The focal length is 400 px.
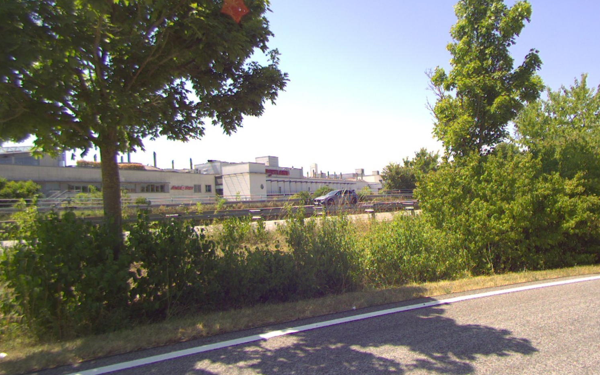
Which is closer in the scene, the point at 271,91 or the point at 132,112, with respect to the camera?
the point at 132,112

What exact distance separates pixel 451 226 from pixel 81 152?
7845 mm

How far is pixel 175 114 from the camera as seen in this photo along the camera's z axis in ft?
20.5

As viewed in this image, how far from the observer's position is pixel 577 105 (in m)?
16.5

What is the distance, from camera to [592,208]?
1033 centimetres

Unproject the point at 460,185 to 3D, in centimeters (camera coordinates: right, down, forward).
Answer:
(425, -5, 1015)

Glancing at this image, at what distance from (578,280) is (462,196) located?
12.6ft

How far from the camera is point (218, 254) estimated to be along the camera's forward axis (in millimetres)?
8010

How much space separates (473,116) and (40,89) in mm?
10335

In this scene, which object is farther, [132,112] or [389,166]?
[389,166]

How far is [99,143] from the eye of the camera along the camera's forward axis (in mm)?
5552

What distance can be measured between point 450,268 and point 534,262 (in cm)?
264

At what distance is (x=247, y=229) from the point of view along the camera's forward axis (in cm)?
925

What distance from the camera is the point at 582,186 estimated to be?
11.4 metres

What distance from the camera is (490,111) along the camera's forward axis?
11.0 metres

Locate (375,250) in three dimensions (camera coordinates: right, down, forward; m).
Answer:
(1.54, 1.22, 7.89)

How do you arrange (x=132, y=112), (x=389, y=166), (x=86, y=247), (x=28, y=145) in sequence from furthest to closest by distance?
(x=389, y=166)
(x=28, y=145)
(x=86, y=247)
(x=132, y=112)

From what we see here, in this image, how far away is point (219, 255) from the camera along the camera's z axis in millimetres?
6976

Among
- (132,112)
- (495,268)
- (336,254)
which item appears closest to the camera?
(132,112)

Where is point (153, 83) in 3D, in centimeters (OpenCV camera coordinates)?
(-198, -137, 566)

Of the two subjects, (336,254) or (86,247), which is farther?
(336,254)

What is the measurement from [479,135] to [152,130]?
9516 millimetres

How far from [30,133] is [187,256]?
2.72m
